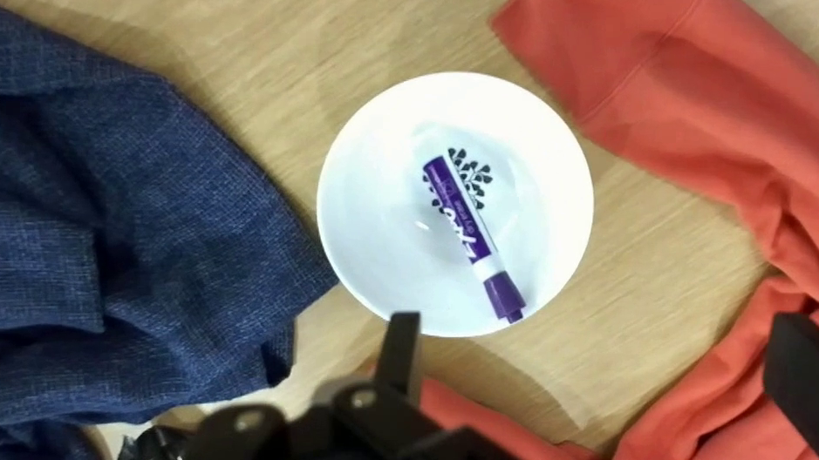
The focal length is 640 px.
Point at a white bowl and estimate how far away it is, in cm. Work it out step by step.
Position in the image: (371, 182)
Endpoints: (317, 205), (593, 205)
Size in pixels = 593 − 317 = 276 px
True size ≈ 14.7 cm
Depth = focal length × true size / size in pixels = 640 × 14.7 / 276 = 34.1 cm
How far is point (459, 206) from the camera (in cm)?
36.3
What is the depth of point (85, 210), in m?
0.375
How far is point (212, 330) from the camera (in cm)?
40.4
